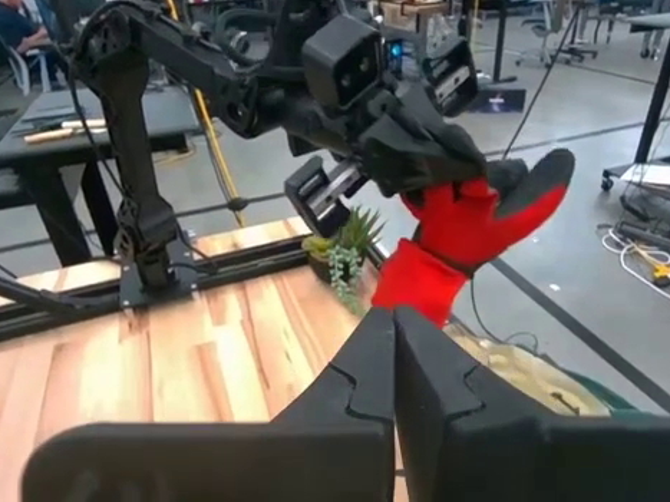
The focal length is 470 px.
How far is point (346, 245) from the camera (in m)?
0.754
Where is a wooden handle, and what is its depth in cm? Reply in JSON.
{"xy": [60, 134], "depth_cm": 107.9}
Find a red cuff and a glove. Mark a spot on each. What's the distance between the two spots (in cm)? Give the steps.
Red cuff: at (422, 284), depth ~ 34.6 cm
Glove: at (482, 214), depth ~ 32.1 cm
Gap in the image plane ~ 6.3 cm
Depth gap = 34.6 - 32.1 = 2.5 cm
Distance = sqrt(gap in the image plane**2 + depth gap**2) = sqrt(6.3**2 + 2.5**2) = 6.8 cm
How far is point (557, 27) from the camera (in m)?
5.826
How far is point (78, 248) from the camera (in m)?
1.189
